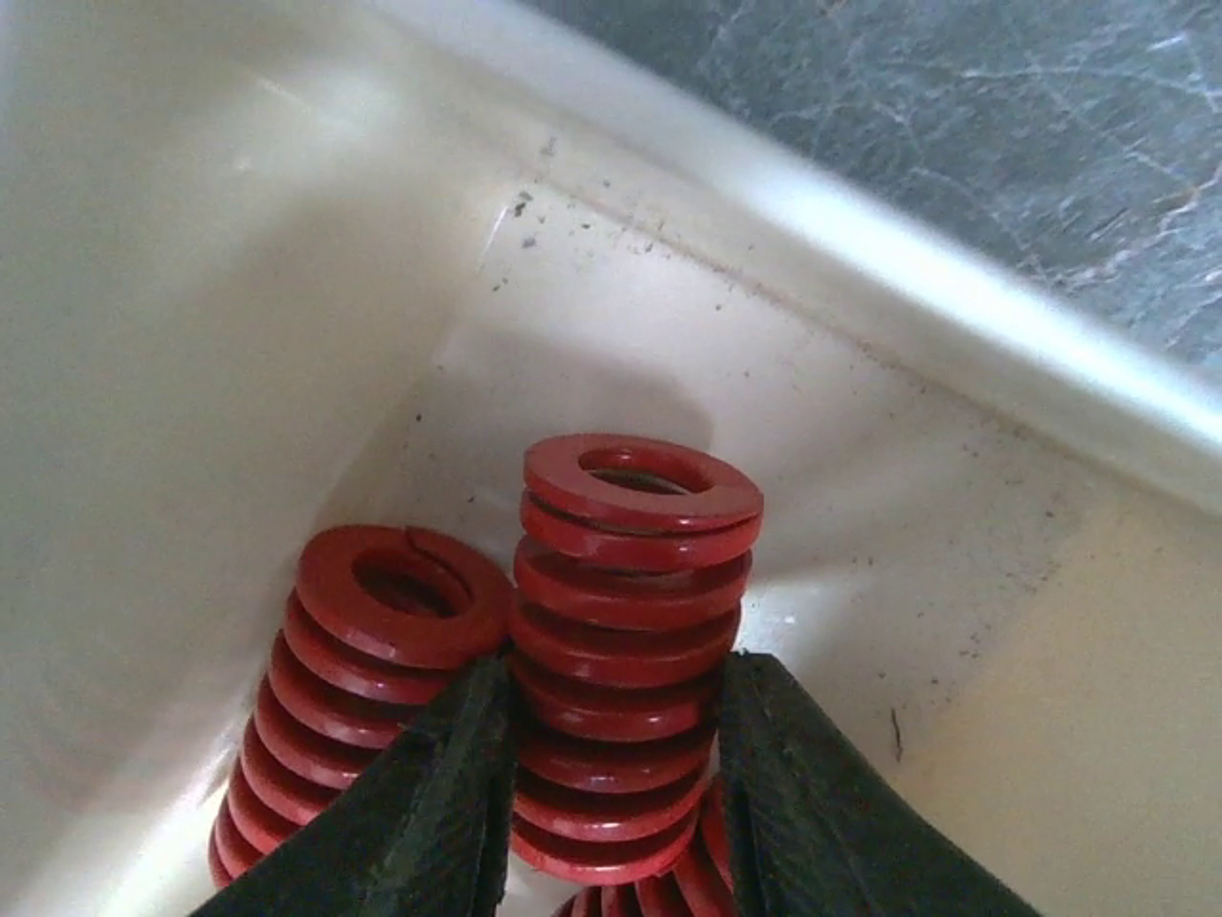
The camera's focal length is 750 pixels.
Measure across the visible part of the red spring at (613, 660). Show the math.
Physical size ≈ 2.6 cm
Edges: (515, 650), (720, 672)
Apparent size = √((720 − 515)² + (672 − 650)²) = 206 px
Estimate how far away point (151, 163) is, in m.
0.107
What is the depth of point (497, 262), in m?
0.104
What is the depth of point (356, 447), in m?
0.115
